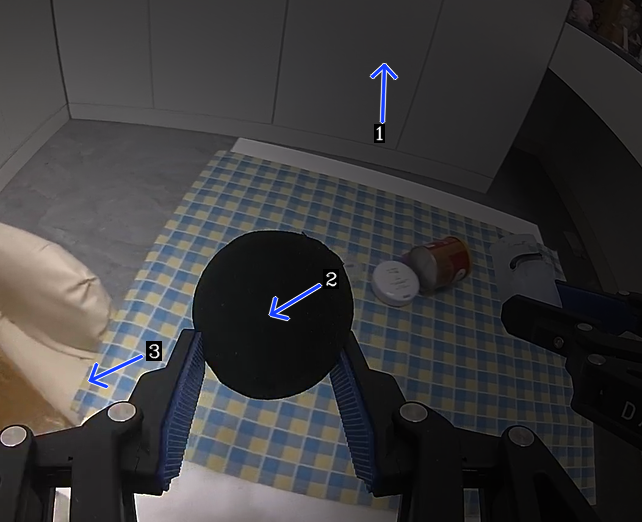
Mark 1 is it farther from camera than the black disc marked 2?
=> yep
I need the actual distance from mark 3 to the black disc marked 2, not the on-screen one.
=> roughly 28.5 cm
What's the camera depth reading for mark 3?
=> roughly 29.3 cm
